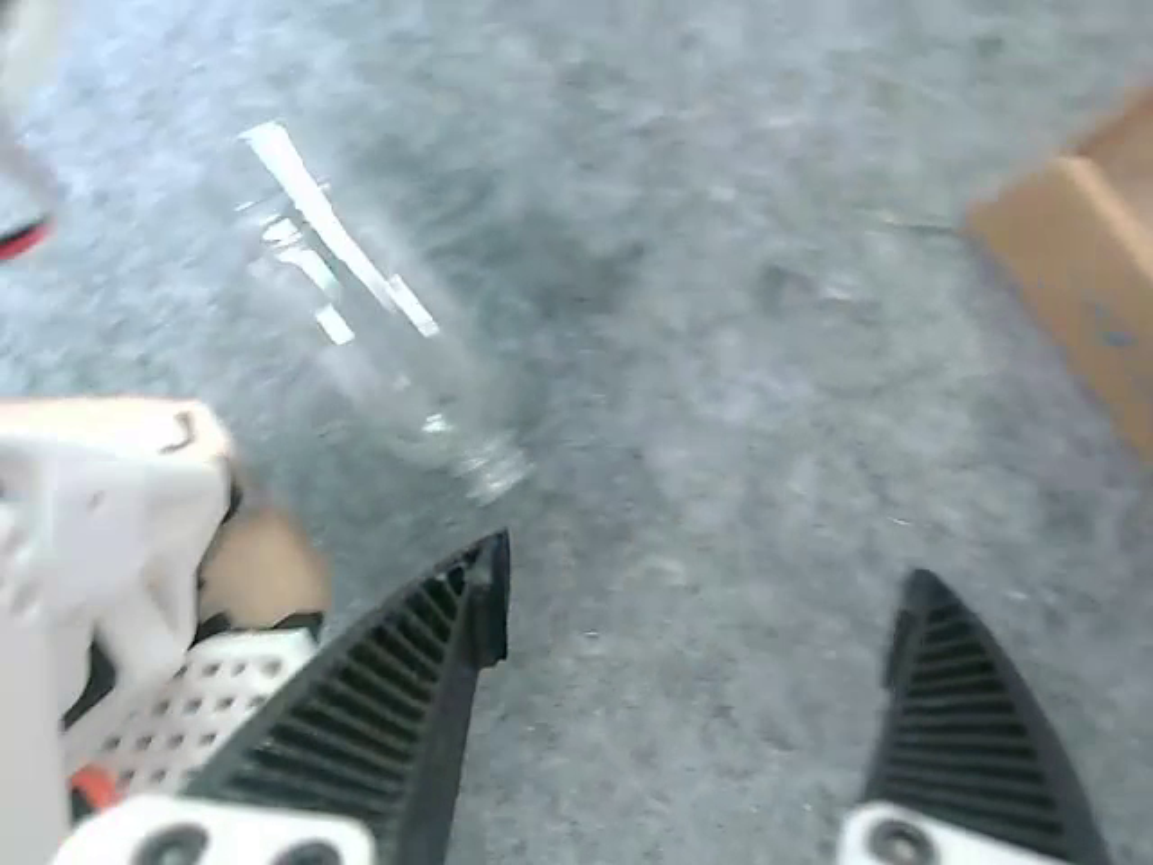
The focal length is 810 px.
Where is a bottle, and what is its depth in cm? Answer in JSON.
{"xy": [393, 343], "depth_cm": 24.1}
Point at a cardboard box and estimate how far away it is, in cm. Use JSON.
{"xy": [1067, 229], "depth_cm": 20.0}
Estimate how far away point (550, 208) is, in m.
0.242
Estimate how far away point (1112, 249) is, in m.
0.192
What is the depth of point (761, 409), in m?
0.238
